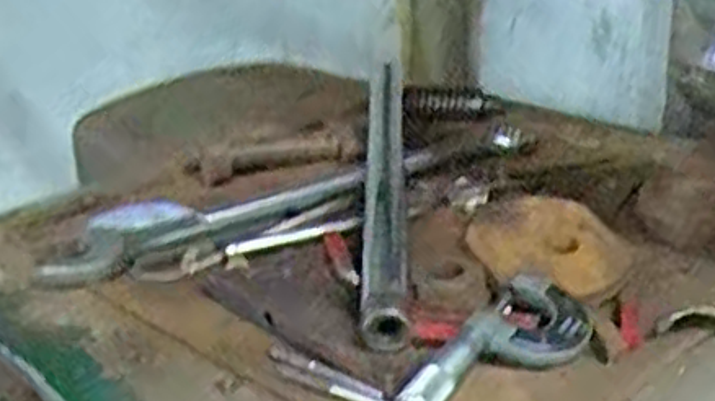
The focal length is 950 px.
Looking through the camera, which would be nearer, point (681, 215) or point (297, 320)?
point (297, 320)

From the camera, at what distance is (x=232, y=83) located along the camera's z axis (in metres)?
1.036

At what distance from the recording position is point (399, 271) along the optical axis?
0.502 meters

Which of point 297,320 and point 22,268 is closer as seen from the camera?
point 297,320

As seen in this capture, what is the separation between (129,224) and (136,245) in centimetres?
3.1

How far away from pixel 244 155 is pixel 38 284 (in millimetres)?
186

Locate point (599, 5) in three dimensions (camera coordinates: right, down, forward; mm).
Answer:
(475, -382, 1864)

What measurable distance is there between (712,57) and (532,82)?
0.382 m

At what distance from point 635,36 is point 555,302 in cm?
147.9

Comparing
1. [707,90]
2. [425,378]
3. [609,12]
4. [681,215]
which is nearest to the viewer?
[425,378]

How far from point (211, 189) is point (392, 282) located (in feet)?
0.782

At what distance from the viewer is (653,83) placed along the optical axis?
1857mm

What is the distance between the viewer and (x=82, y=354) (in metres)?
0.502

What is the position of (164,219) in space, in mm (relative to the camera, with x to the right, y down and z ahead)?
(-122, 12, 608)

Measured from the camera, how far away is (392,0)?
2186 mm

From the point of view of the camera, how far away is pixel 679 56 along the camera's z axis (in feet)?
5.553

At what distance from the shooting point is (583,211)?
1.843ft

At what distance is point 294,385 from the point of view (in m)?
0.455

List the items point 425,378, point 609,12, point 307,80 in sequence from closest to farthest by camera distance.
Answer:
point 425,378 < point 307,80 < point 609,12

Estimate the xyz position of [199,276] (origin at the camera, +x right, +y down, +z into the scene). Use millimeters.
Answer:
(-94, 45, 573)

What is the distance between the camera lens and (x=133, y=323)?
1.640ft

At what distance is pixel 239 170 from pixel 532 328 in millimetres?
285
